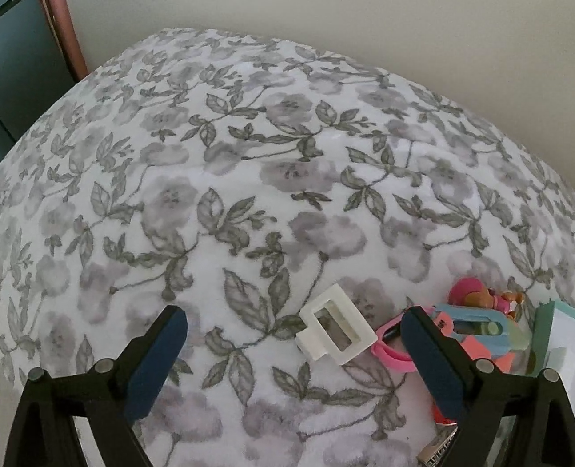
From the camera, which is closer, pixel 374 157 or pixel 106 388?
pixel 106 388

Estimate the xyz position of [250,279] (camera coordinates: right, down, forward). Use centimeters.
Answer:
(-3.1, 3.8, 22.2)

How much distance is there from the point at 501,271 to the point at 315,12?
50.1cm

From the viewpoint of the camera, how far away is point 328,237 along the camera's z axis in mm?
239

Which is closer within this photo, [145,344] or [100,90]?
[145,344]

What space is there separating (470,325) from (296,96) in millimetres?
330

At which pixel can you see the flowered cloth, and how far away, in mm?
(248, 193), 258 mm

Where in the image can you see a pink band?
[390,354]

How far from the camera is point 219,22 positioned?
471 millimetres

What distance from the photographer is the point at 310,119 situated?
312 millimetres

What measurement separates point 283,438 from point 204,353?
0.298 feet

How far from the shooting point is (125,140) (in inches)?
11.99

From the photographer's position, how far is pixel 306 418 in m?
0.171

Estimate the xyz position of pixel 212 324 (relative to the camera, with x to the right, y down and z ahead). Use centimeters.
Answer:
(-6.0, 7.2, 20.5)

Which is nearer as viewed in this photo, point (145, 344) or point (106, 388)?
point (106, 388)

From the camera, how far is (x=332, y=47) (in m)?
0.416

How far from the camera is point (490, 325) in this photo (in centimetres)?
14.7

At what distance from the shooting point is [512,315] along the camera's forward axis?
6.97 inches

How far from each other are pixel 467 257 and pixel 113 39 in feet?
3.856

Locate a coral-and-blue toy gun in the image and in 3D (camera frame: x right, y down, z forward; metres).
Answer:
(471, 327), at (0.129, 0.067, 0.153)
